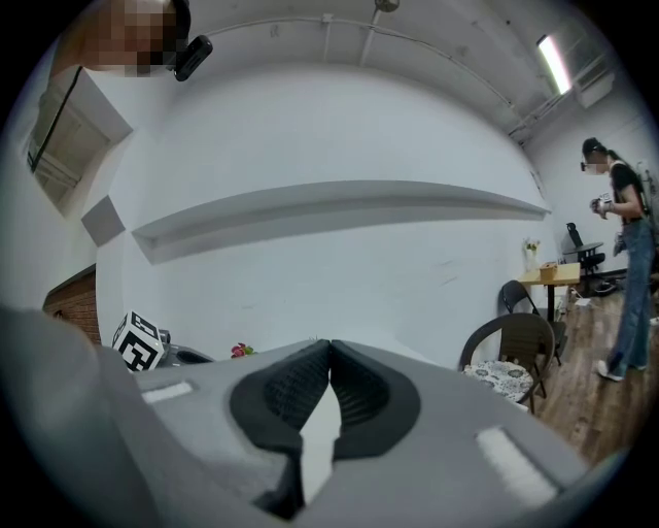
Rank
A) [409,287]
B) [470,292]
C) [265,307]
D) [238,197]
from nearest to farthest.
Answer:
1. [238,197]
2. [265,307]
3. [409,287]
4. [470,292]

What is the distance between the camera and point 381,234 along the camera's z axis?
764 millimetres

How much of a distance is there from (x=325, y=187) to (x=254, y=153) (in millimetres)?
363

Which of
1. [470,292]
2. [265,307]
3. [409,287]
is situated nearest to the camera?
[265,307]

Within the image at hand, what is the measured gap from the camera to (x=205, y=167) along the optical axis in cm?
53.1

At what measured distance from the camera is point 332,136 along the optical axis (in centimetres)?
63.5

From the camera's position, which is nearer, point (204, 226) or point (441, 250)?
point (204, 226)

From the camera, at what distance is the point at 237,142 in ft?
1.86

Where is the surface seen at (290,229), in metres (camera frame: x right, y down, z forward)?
(-0.187, -0.154, 0.700)

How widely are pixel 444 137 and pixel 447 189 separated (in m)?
0.48

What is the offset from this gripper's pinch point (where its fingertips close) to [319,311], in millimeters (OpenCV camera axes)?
(-44, 165, 561)

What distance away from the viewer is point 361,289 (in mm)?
710

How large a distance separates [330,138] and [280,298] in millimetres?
779

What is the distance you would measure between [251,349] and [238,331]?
13.5 cm

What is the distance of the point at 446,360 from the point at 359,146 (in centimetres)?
128.1

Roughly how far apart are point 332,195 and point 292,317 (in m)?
0.58

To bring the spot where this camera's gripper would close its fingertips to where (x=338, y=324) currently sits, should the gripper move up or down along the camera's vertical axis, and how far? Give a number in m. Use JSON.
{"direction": "down", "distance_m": 0.224}

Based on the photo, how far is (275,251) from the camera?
67.6 centimetres

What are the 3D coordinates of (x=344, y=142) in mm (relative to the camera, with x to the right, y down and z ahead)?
(63, -572, 636)

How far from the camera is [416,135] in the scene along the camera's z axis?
733 mm

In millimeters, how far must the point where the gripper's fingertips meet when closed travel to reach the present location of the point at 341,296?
595

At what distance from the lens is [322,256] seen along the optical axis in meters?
0.70

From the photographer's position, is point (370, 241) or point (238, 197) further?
point (370, 241)

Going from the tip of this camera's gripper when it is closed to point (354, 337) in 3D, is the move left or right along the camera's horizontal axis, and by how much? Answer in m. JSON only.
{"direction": "right", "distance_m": 0.115}

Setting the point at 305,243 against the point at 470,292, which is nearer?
the point at 305,243

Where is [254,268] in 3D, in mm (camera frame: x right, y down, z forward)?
(-340, 27, 652)

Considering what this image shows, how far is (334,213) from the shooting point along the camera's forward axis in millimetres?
742
